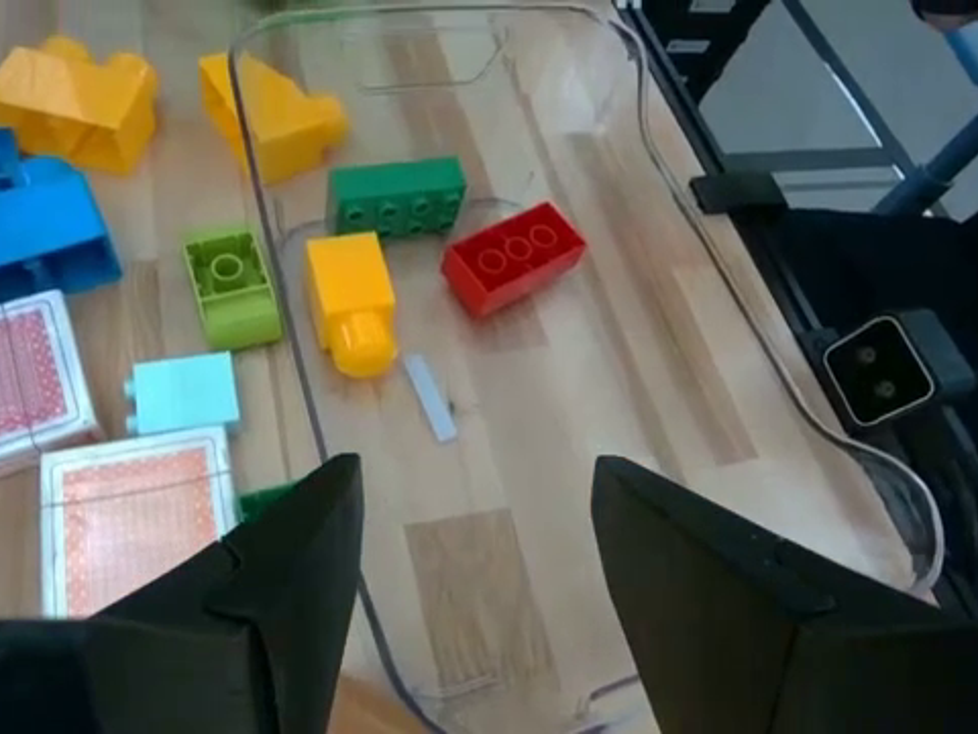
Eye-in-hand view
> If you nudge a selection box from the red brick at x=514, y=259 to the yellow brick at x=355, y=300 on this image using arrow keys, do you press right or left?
left
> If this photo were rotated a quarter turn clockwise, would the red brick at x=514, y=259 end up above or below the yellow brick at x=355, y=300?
below
